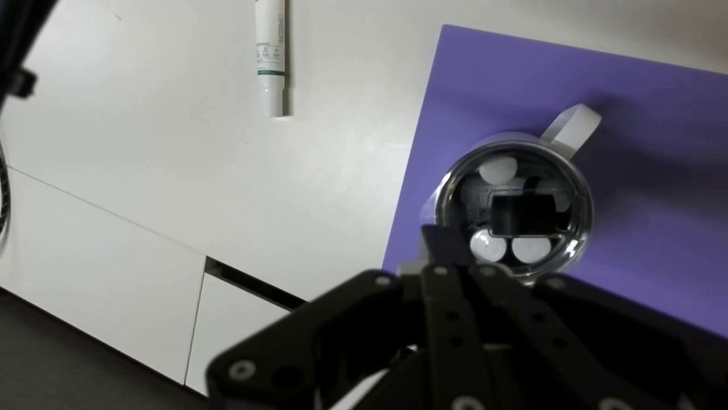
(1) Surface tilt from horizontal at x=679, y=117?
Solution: 1 deg
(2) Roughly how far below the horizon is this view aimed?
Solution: 67 deg
